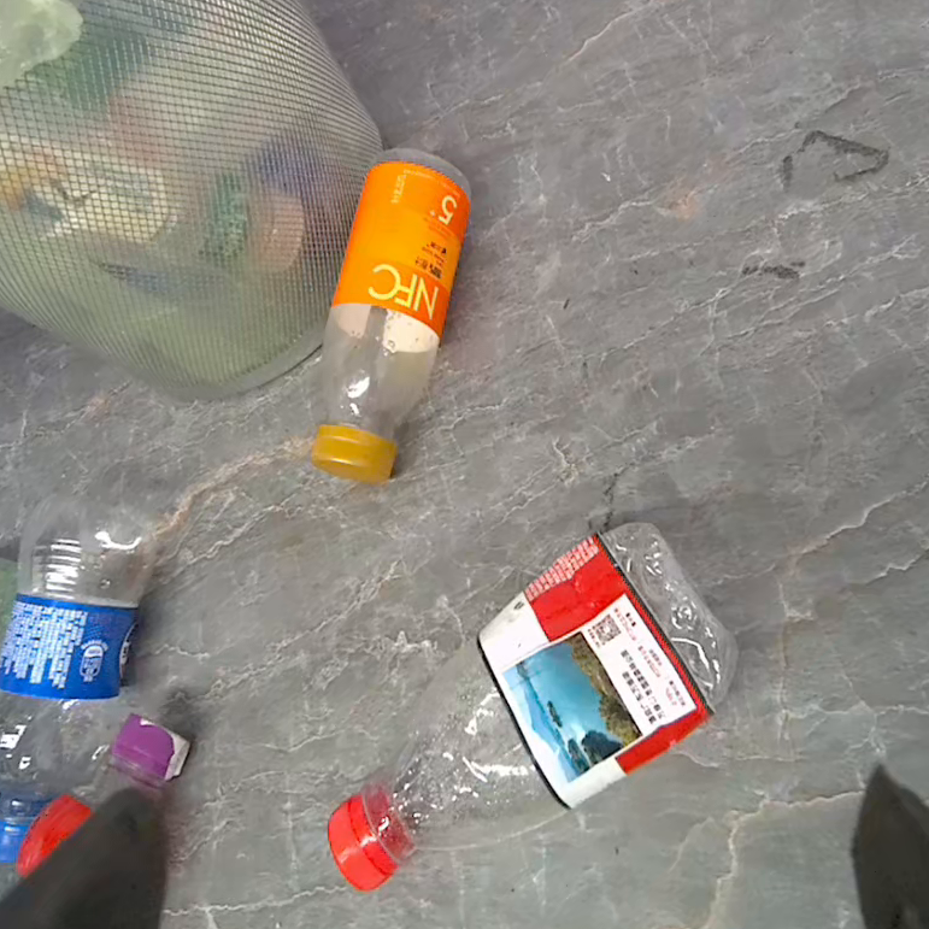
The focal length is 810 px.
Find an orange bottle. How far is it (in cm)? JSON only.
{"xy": [394, 289], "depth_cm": 40.1}
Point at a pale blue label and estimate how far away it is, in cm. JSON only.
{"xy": [65, 641], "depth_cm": 38.8}
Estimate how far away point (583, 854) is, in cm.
31.9
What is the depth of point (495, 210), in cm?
46.8
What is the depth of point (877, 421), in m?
0.35
